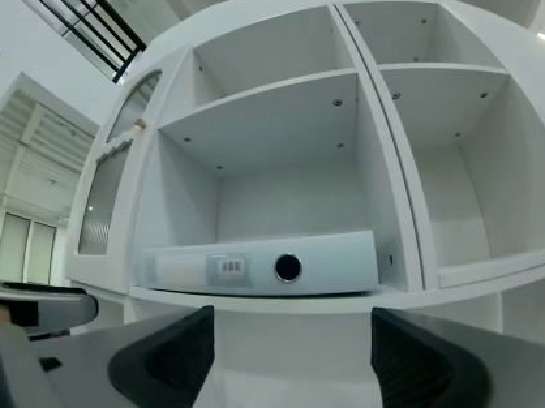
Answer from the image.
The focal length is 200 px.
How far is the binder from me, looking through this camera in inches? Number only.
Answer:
8
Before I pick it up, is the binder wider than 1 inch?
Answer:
yes
